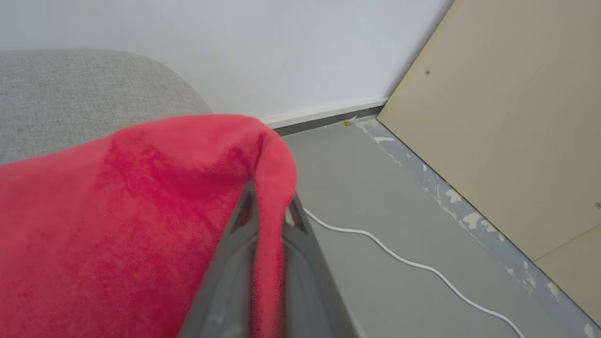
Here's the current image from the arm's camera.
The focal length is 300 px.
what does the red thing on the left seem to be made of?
soft, fuzzy fabric
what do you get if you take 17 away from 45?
45 minus 17 is 28.
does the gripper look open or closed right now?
it looks closed, with its dark jaws pinching the red item.
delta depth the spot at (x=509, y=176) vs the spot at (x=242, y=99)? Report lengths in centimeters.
The spot at (x=509, y=176) is farther by 18.3 cm.
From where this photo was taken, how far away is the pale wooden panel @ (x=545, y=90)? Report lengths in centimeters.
64.8 cm from the camera.
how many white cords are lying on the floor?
there's just one white cord on the floor.
